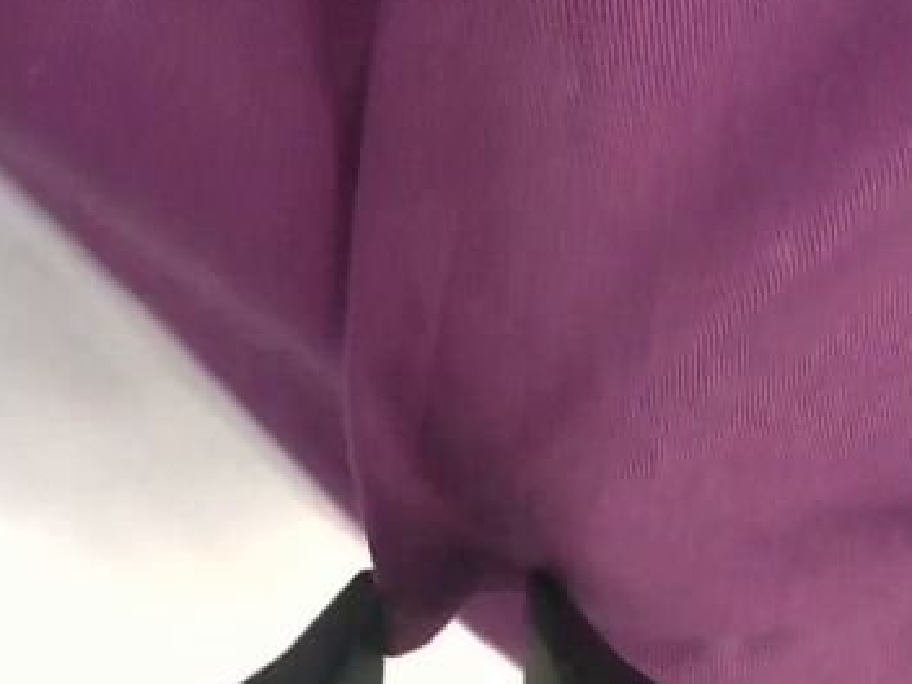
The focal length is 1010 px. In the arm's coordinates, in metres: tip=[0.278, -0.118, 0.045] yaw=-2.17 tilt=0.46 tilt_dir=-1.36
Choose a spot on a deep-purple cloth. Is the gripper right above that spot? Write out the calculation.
Deep-purple cloth: at (739, 231)
Going straight down, the gripper lands at: (452, 604)
Gap right in the picture ≈ 0.033 m
Gap up in the picture ≈ 0.056 m
Picture right, in the arm's axes = (cos(yaw), sin(yaw)) = (cos(-2.17), sin(-2.17)) = (-0.564, -0.826)
Picture up, in the arm's axes = (-sin(yaw), cos(yaw)) = (0.826, -0.564)
Move = gap right × picture right + gap up × picture up = 0.033 × (-0.564, -0.826) + 0.056 × (0.826, -0.564) = (0.028, -0.059) m
Target = tip + move = (0.278, -0.118) + (0.028, -0.059) = (0.306, -0.177) m
Length of the move = √(0.028² + (-0.059)²) = 0.065 m
Lined up (within 0.02 m)? 0.065 ≥ 0.02, so no
